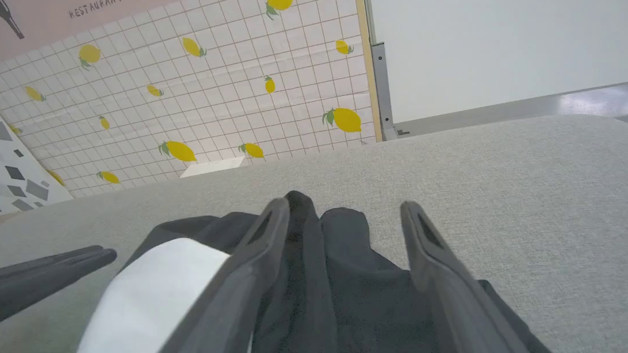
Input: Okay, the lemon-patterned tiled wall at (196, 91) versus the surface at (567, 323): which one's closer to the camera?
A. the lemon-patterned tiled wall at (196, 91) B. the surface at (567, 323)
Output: B.
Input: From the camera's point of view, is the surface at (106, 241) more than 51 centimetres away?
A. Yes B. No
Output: B.
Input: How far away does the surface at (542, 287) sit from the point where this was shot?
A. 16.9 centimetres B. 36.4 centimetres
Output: A.
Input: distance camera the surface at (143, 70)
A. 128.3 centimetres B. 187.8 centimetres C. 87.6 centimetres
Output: C.
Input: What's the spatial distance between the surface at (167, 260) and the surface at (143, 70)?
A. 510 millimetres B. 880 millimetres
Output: B.
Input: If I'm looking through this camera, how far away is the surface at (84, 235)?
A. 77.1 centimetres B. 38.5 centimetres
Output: B.
